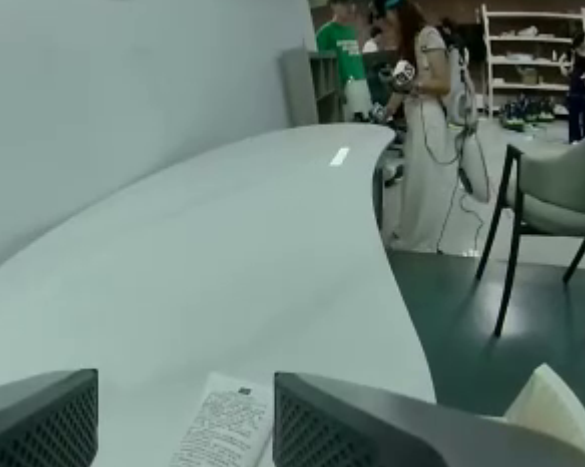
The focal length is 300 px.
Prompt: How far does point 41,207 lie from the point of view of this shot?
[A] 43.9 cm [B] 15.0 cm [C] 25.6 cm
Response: [A]

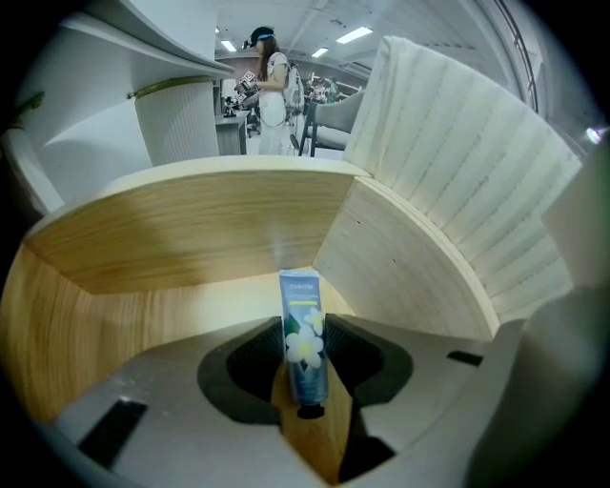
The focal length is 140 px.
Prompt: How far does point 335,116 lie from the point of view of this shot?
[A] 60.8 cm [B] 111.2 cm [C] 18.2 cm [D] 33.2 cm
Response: [A]

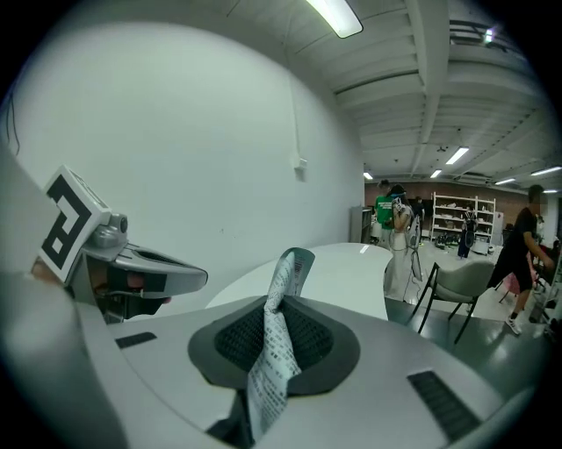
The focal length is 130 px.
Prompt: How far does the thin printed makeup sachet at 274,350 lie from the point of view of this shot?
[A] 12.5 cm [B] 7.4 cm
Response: [B]

